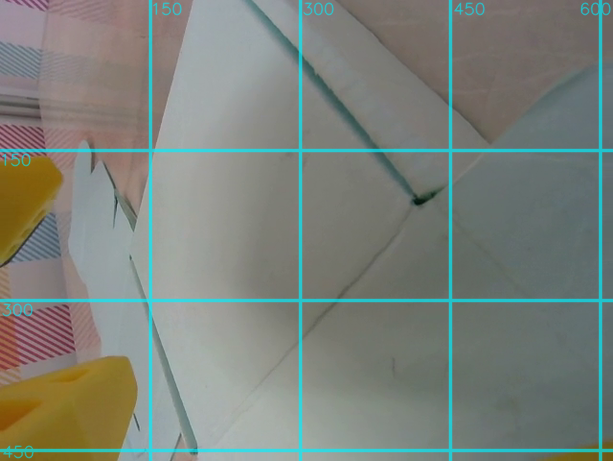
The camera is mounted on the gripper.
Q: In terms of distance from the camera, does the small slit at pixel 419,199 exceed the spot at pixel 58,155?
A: No
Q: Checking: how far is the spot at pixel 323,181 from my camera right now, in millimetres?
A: Roughly 99 mm
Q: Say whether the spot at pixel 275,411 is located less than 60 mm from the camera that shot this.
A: No
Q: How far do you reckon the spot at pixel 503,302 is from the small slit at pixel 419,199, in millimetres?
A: Roughly 26 mm
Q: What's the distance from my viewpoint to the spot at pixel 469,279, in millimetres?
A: Roughly 77 mm
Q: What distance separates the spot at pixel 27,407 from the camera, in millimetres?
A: Roughly 70 mm
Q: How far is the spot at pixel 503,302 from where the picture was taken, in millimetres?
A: Roughly 73 mm
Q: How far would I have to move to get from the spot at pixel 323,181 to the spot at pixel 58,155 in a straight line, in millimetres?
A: Roughly 614 mm
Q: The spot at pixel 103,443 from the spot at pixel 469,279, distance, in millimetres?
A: Roughly 85 mm
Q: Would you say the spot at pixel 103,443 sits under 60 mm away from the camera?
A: No
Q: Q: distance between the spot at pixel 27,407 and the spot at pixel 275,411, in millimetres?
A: Roughly 72 mm
